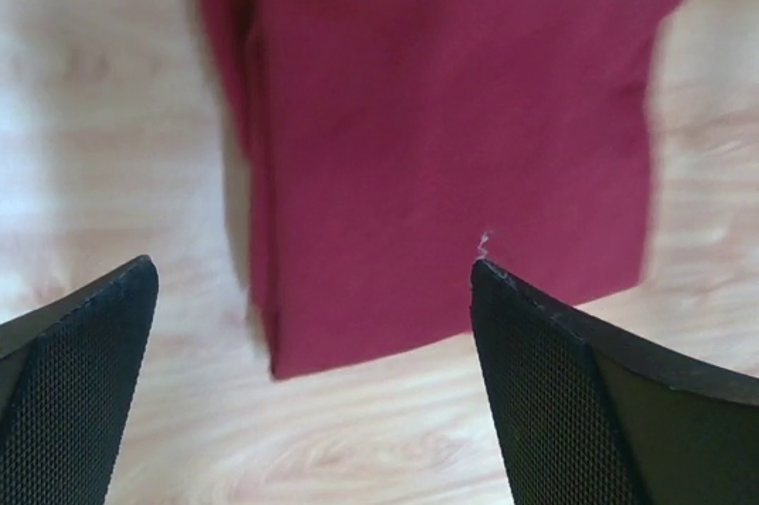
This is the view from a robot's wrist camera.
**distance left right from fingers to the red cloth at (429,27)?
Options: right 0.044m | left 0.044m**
right 0.044m

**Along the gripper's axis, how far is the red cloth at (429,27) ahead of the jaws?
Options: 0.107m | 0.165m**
0.107m

